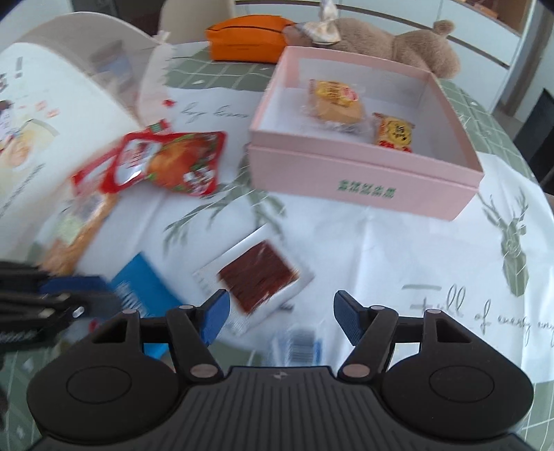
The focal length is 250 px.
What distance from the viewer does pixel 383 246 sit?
0.20 metres

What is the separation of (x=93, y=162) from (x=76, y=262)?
4.84 inches

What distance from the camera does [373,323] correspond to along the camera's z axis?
0.261 ft

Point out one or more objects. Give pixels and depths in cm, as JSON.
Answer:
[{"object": "dark red slab", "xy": [260, 278], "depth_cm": 18.8}, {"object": "pink box", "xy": [364, 187], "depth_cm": 20.2}, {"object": "orange pouch", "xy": [246, 38], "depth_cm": 32.4}, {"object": "plush toy", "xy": [398, 45], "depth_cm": 26.4}]

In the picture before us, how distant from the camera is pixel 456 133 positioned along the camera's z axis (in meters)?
0.20

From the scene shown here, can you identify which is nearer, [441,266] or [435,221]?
[441,266]

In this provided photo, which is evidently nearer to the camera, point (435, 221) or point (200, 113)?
point (435, 221)

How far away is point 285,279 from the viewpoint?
188mm

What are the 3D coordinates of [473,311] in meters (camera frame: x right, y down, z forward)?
(0.168, 0.067, 0.168)

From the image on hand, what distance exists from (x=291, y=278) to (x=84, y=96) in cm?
30.6

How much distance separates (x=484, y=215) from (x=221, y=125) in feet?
1.04

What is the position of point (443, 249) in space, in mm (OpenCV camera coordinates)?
(147, 15, 197)

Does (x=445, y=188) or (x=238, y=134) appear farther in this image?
(x=238, y=134)

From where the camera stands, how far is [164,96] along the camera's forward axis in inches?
11.69

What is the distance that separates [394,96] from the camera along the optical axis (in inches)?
11.51

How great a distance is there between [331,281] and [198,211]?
0.416ft

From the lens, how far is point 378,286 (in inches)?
7.25

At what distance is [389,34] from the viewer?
0.875ft
